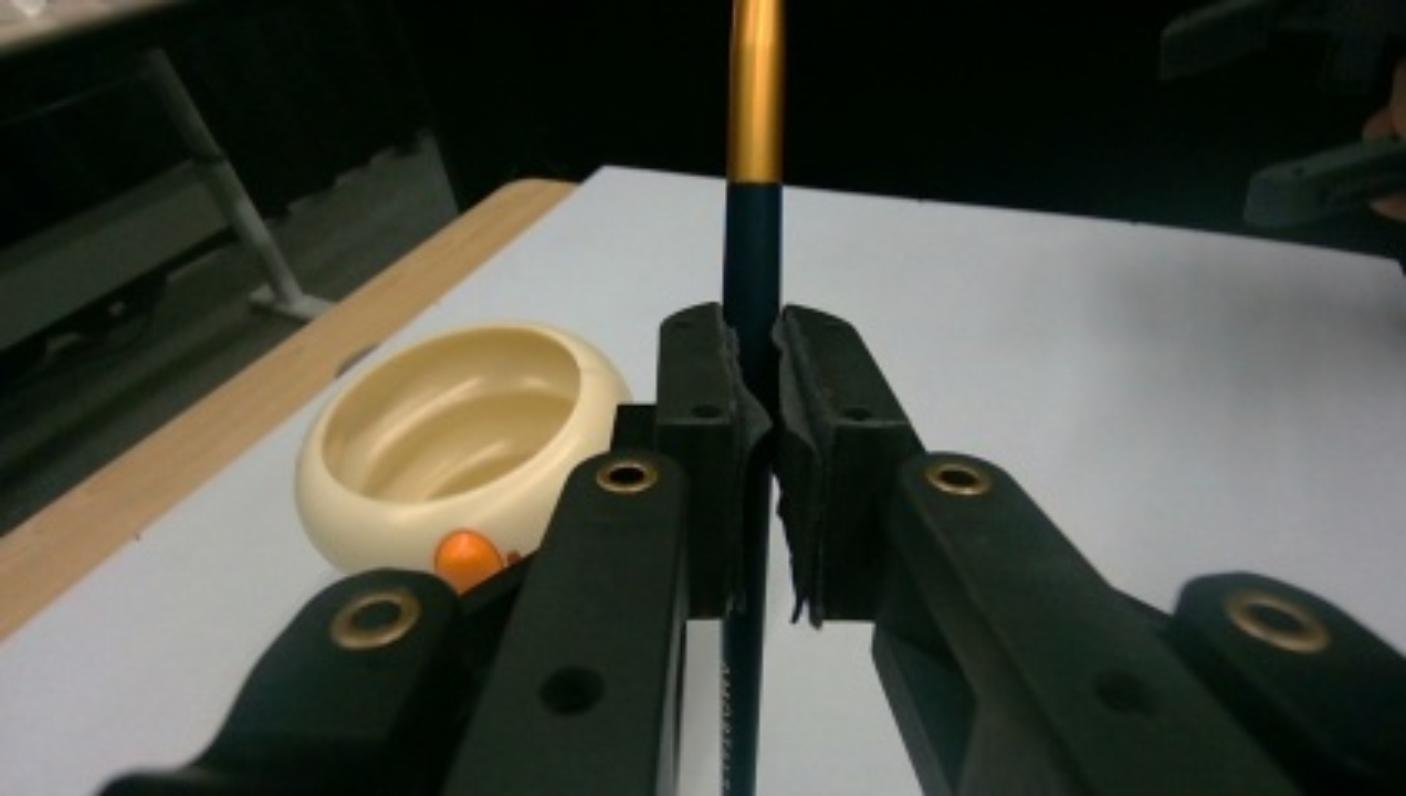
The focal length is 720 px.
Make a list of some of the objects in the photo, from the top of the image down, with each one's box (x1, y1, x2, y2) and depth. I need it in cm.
- cream bowl: [295, 325, 630, 574]; 26.6 cm
- orange ball: [434, 531, 504, 594]; 18.3 cm

